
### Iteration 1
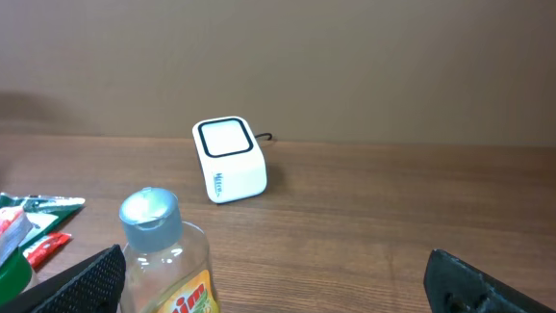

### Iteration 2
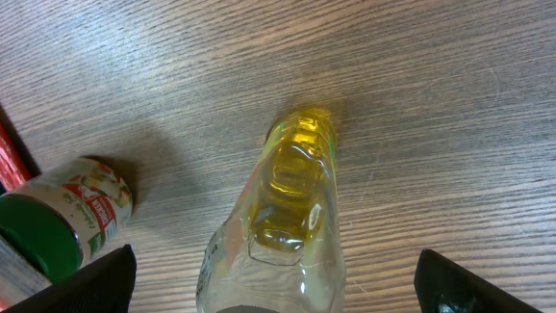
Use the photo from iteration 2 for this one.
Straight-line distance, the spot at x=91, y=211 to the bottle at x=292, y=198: 16 cm.
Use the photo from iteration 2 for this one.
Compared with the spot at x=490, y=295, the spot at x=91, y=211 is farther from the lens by 14 cm.
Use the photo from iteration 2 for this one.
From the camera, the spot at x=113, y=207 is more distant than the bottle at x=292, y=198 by 12 cm.
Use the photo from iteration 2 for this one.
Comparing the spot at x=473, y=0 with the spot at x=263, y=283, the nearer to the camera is the spot at x=263, y=283.
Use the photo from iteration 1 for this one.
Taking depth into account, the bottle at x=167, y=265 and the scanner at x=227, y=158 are 28 cm apart.
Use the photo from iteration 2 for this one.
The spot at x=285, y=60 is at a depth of 19 cm.
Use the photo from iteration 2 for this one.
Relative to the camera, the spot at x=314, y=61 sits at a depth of 19 cm.
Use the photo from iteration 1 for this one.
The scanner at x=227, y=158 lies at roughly 45 cm from the camera.
